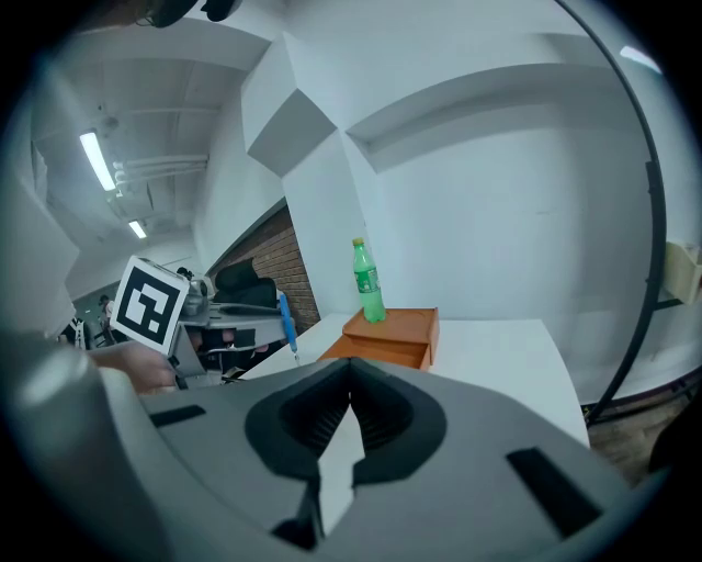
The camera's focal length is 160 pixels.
pixel (244, 208) depth value: 46.6 inches
pixel (371, 380) camera range: 3.2 inches
Distance (pixel (354, 343), pixel (217, 224)): 93.6 inches
pixel (305, 261) z distance from camera: 31.8 inches
